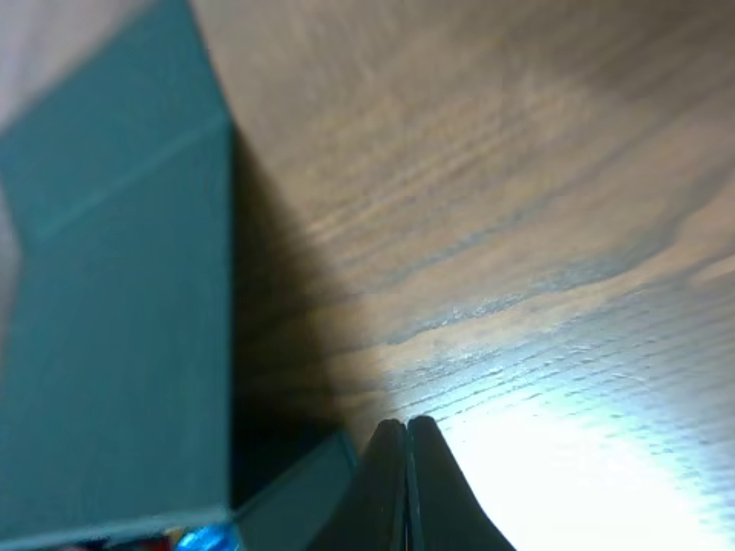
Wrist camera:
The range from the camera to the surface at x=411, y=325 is 22.5 centimetres.
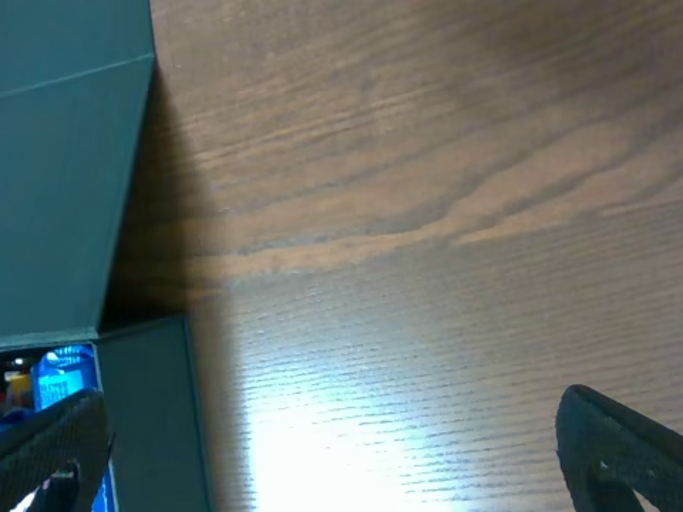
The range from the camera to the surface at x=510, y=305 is 25.2 centimetres.
